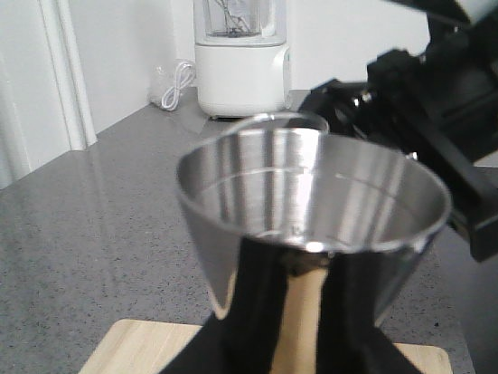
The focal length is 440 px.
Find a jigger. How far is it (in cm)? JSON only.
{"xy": [310, 222], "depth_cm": 10.2}
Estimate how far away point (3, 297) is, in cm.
43.0
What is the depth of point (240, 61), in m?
0.90
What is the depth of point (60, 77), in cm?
75.4
